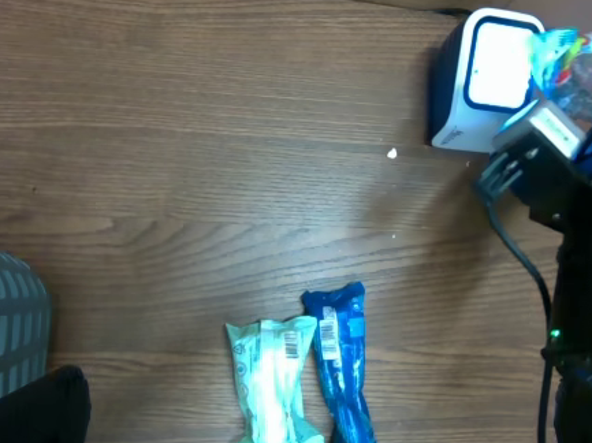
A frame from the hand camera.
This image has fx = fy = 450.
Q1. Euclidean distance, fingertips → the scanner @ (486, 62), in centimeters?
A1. Around 42 cm.

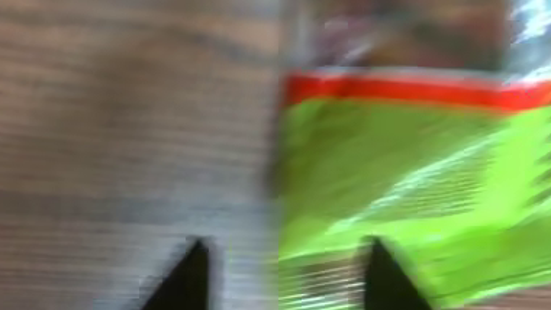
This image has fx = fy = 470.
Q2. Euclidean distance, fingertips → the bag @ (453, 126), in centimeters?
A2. Around 7 cm.

